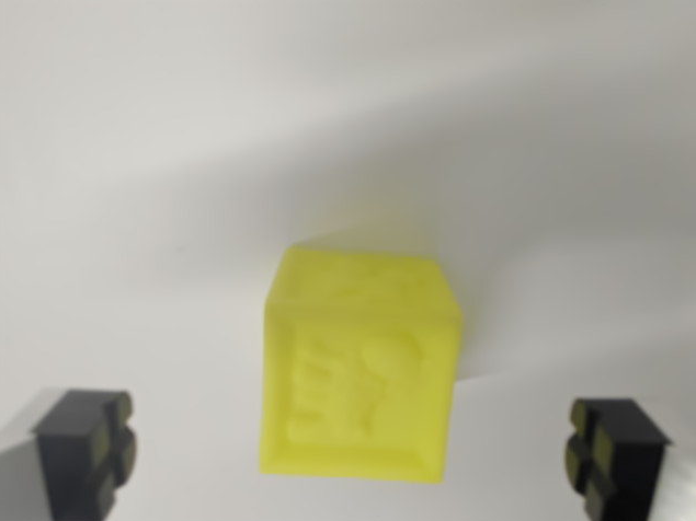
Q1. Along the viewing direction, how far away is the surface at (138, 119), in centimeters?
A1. 18.7 cm

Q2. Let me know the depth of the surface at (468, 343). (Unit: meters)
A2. 0.207 m

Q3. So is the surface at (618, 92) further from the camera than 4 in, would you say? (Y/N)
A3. Y

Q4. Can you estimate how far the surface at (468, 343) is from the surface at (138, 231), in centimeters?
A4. 12.6 cm

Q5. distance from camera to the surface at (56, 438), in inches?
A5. 3.5 in

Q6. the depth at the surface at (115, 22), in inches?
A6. 7.0 in

